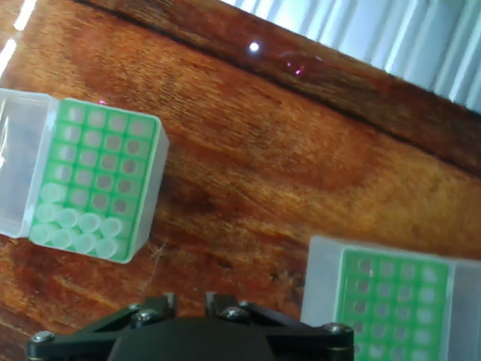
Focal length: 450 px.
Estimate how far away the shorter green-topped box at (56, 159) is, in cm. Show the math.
True size ≈ 12.2 cm
Edges: (38, 244), (70, 99)
Size in the image = sqrt((70 - 38)^2 + (244 - 99)^2) = 148 px
Depth = focal length * true size / size in the image = 450 * 12.2 / 148 = 37.1 cm
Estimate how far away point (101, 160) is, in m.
0.38
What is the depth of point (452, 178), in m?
0.51
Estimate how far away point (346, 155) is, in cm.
51.3
